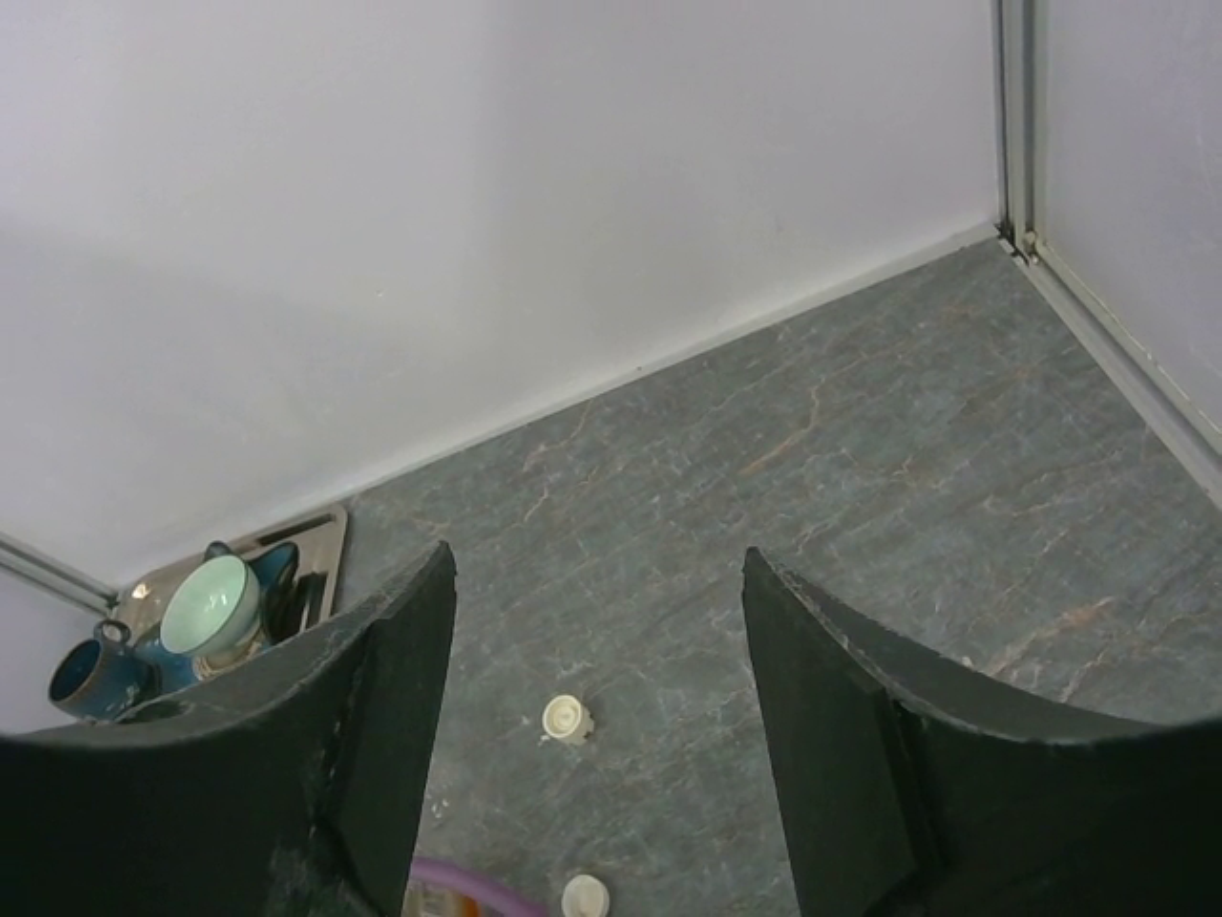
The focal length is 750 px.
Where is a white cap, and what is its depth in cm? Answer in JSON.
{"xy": [566, 721], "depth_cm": 56.3}
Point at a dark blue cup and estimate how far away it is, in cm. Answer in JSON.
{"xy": [100, 679], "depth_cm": 78.4}
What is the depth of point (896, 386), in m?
0.644
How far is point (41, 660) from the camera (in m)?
0.909
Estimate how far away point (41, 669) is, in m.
0.906
